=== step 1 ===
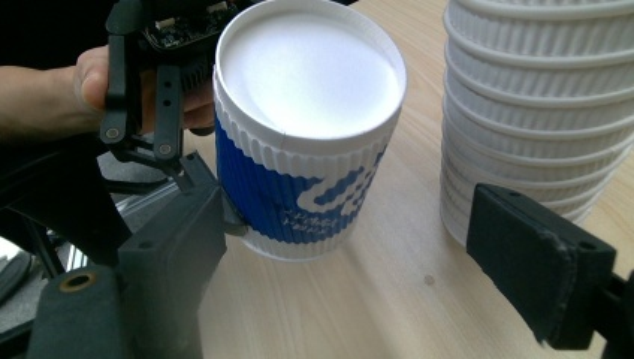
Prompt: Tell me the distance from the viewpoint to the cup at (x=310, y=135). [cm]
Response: Roughly 8.9 centimeters from the viewpoint.

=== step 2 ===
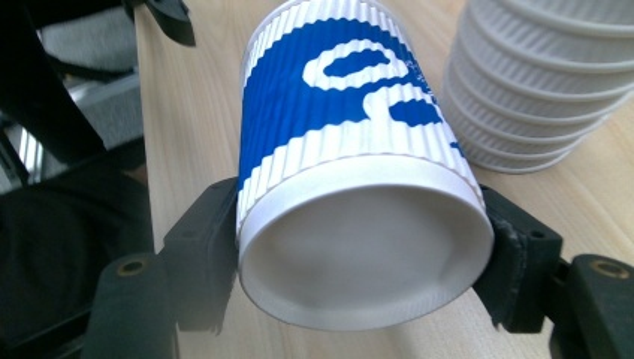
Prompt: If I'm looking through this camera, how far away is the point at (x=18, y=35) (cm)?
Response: I'd say 30.4 centimeters.

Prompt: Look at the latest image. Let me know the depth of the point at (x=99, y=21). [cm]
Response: Depth: 133.0 centimeters.

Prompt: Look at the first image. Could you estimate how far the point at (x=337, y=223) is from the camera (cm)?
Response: 12.7 centimeters from the camera.

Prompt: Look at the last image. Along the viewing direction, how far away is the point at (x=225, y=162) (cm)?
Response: I'd say 20.6 centimeters.

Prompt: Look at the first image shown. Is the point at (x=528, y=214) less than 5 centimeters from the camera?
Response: nope

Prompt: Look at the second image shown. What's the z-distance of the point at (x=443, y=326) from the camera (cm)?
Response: Depth: 14.8 centimeters.

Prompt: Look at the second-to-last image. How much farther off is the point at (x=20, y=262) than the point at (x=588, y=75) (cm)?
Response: The gap is 100.7 centimeters.

